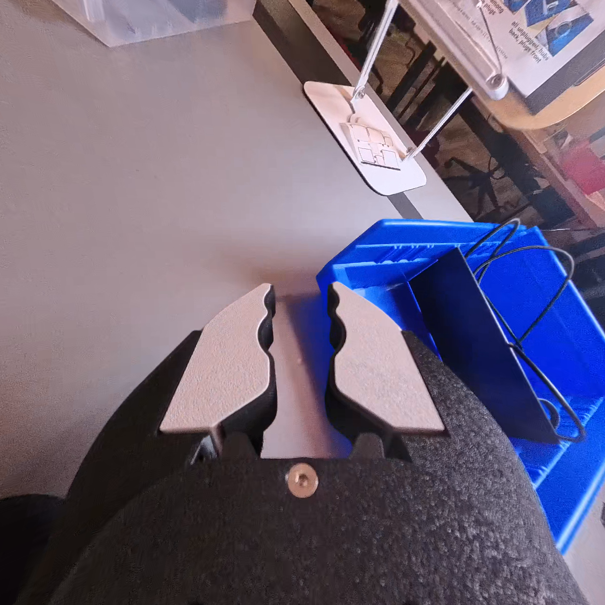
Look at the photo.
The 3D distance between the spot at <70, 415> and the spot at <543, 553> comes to 20.8 centimetres.
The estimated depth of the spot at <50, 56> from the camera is 23.0 centimetres.
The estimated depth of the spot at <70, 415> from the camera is 14.9 centimetres.
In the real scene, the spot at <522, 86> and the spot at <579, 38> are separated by 4.7 centimetres, point to point.
